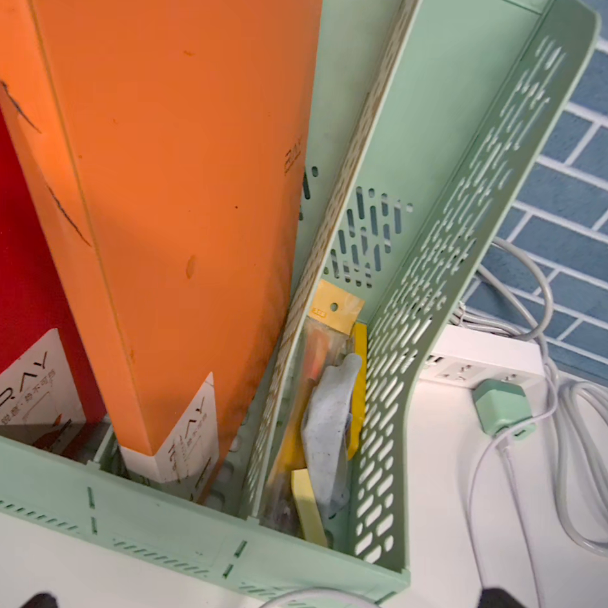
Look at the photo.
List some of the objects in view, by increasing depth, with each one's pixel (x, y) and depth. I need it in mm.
1. yellow block: [312, 526], 288 mm
2. white power strip: [466, 357], 386 mm
3. green charger: [500, 405], 392 mm

